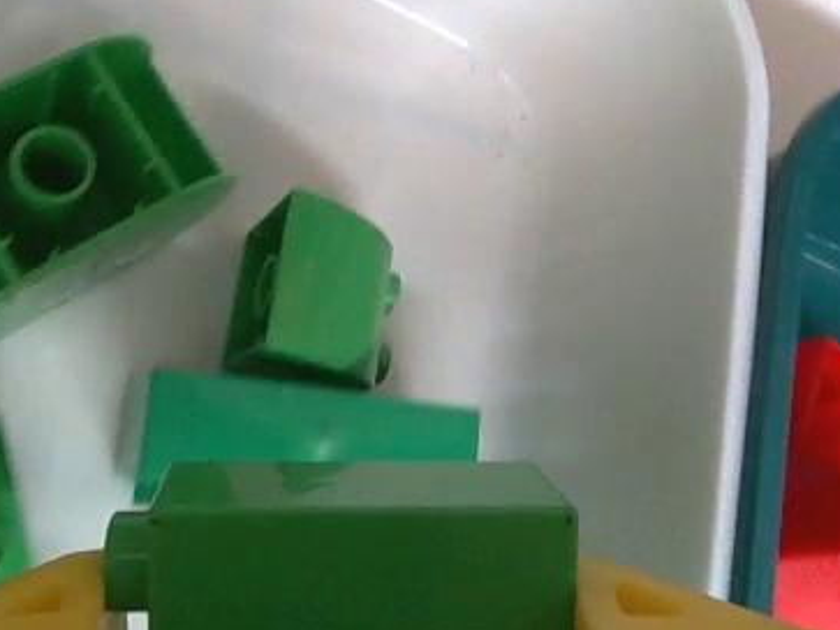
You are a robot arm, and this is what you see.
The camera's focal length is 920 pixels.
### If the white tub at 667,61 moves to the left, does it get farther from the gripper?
No

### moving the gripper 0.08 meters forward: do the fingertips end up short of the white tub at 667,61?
Yes

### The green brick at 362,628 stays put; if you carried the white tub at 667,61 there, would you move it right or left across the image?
Left

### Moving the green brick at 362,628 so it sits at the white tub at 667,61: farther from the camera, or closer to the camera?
Farther

